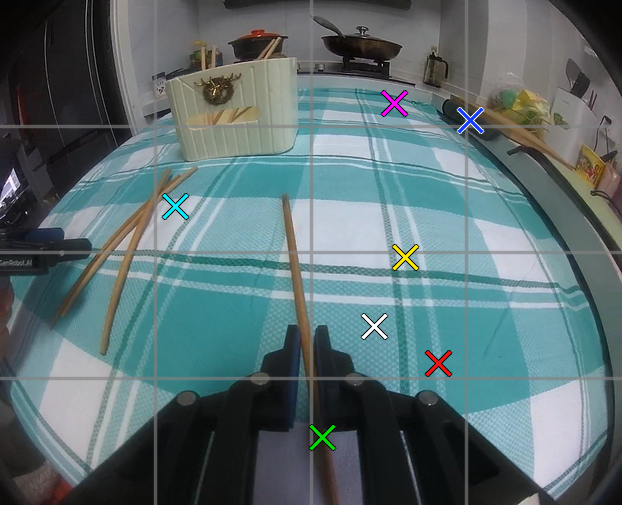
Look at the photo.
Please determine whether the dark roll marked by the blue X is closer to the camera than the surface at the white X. no
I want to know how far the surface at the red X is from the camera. approx. 4.4 inches
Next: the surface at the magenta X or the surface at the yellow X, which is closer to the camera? the surface at the yellow X
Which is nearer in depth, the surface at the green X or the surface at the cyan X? the surface at the green X
